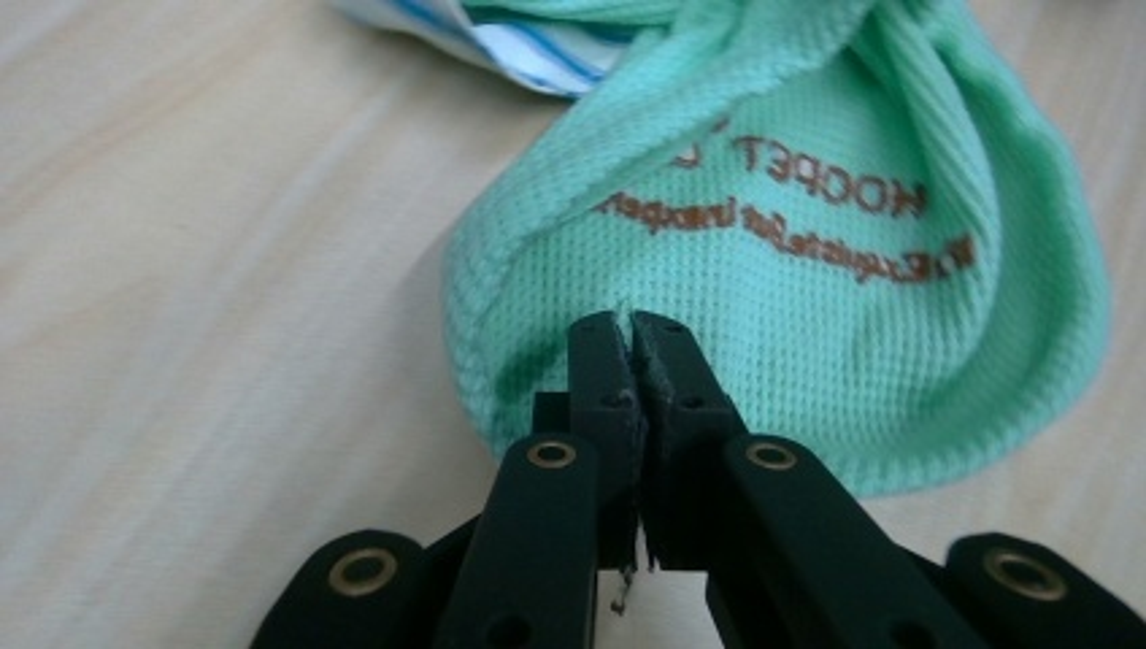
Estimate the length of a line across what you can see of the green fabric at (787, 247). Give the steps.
Actual size ≈ 11.2 cm
Edges: (450, 247), (1095, 247)
Size in the image = 1095 - 450 = 645 px
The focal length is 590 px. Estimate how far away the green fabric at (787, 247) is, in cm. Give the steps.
Depth = focal length * actual size / size in the image = 590 * 11.2 / 645 = 10.2 cm
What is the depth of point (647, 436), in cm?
7.7
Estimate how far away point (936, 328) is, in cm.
10.3
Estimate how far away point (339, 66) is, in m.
0.127
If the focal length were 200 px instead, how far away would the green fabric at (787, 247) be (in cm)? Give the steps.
Depth = focal length * actual size / size in the image = 200 * 11.2 / 645 = 3.5 cm
